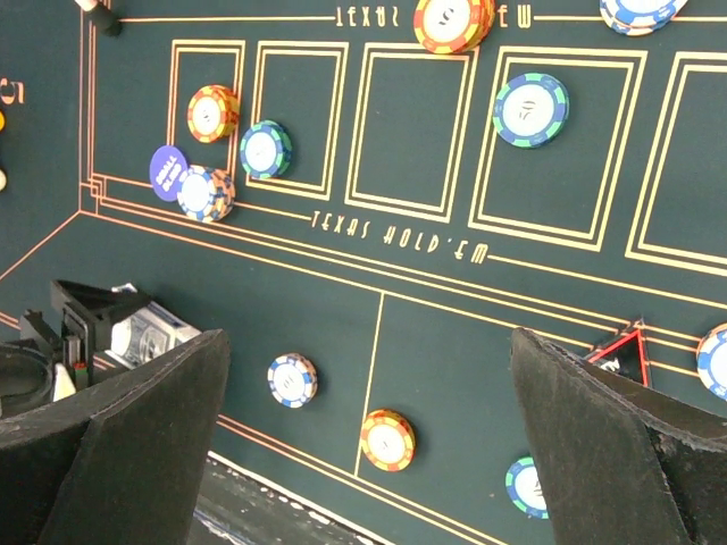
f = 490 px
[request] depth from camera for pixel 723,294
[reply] The camera is 25.1 cm from pixel 723,294.
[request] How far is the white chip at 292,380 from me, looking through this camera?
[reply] 37.4 cm or so.
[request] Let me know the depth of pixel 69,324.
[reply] Its depth is about 35.2 cm.
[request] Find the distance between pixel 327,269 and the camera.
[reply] The depth is 36.7 cm.
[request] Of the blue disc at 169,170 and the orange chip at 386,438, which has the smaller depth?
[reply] The orange chip is closest.
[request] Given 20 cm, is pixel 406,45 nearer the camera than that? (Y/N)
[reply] N
